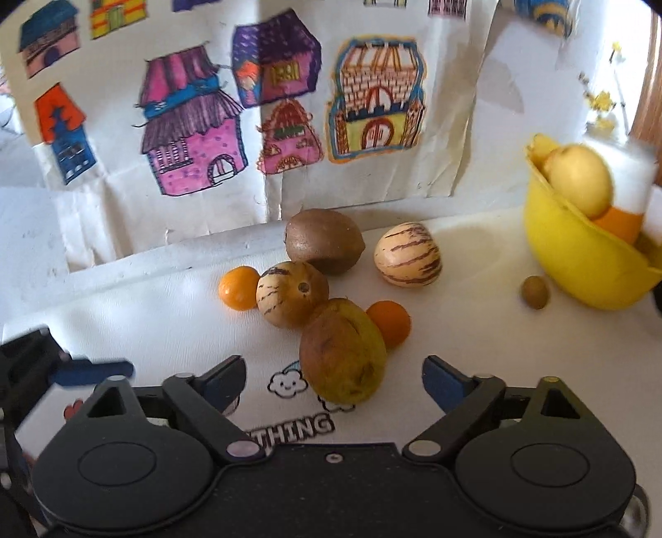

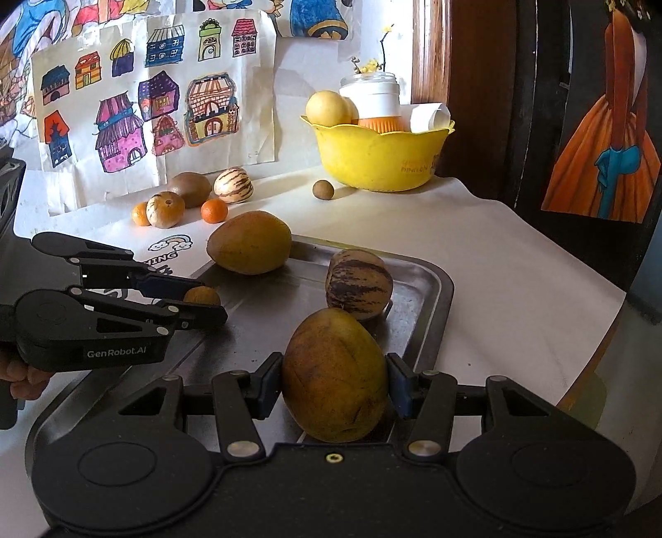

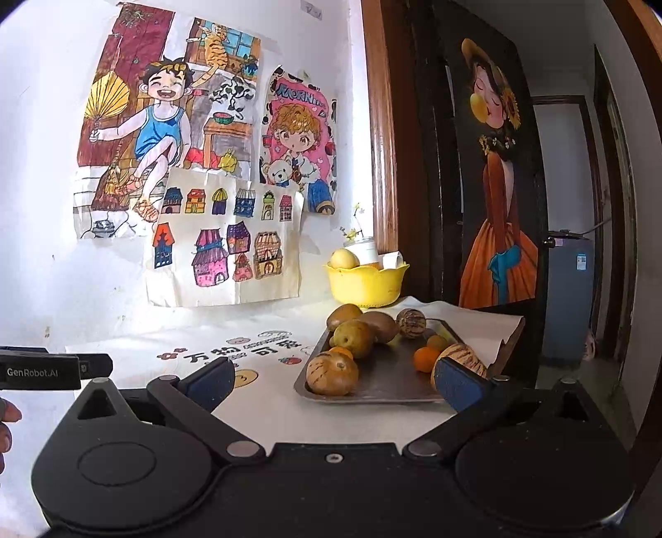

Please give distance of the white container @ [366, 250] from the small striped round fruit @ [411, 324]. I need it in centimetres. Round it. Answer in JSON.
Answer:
{"answer_cm": 30}
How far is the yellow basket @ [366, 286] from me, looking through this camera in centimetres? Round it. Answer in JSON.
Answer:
{"answer_cm": 68}
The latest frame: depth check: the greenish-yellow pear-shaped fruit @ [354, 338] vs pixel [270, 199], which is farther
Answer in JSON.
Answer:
{"answer": "pixel [270, 199]"}
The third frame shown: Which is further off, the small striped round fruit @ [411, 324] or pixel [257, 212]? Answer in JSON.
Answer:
{"answer": "pixel [257, 212]"}
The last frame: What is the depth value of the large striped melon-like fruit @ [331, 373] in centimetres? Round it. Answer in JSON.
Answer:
{"answer_cm": 28}
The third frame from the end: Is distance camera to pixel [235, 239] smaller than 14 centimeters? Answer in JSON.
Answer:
{"answer": false}
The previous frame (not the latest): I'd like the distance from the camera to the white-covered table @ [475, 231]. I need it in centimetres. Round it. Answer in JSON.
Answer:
{"answer_cm": 33}
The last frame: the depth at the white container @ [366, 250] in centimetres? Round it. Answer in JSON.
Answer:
{"answer_cm": 72}
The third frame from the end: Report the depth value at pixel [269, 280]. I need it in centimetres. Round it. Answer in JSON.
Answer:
{"answer_cm": 20}
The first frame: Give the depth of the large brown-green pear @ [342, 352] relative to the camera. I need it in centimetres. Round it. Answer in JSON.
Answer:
{"answer_cm": 16}
